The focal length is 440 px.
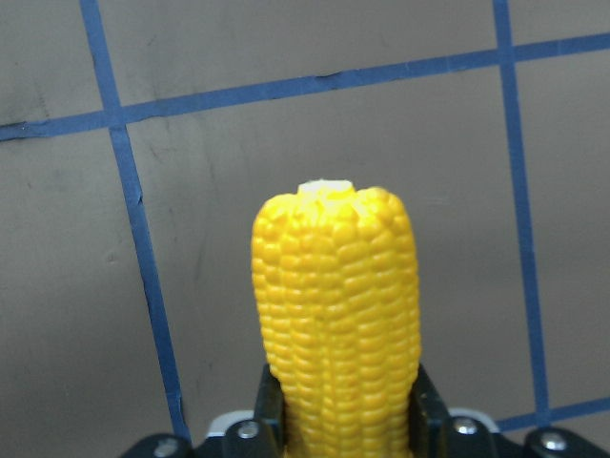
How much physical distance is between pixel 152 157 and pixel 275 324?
0.175 metres

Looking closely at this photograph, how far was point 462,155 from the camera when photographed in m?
0.275

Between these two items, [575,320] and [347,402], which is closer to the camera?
[347,402]

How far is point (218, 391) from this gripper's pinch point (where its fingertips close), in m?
0.145

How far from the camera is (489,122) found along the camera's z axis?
0.274 metres

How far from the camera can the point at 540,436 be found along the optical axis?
10.4cm

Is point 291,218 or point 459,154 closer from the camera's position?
point 291,218

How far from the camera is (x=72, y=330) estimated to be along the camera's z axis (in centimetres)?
27.0

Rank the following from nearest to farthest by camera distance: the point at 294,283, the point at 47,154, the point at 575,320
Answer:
the point at 294,283
the point at 47,154
the point at 575,320

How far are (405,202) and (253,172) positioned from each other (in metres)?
0.096

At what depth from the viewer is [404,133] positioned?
0.271 m

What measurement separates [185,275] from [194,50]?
13.4 cm

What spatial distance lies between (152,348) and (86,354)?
4.0 cm

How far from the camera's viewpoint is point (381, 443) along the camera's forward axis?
0.406 feet

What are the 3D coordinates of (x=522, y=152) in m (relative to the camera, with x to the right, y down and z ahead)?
(0.134, -0.048, 0.277)

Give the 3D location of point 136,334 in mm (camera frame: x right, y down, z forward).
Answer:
(-107, 66, 273)

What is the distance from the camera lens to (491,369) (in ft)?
0.953

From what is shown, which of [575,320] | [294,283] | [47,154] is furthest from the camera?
[575,320]

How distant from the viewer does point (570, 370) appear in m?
0.294

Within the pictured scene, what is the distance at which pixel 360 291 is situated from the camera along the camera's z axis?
11.5cm

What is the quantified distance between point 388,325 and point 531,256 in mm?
205

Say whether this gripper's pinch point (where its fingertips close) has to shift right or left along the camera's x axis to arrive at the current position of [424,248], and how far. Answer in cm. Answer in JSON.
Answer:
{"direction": "right", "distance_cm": 6.1}

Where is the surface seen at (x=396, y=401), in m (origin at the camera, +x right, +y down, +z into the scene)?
(0.024, 0.049, 0.124)

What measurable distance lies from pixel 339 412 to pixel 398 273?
41mm

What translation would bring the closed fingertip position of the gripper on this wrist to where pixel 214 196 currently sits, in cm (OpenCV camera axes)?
(-6.9, -7.8, 10.7)

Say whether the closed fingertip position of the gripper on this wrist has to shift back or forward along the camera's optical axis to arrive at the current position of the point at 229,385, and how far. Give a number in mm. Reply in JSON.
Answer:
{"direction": "forward", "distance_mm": 119}
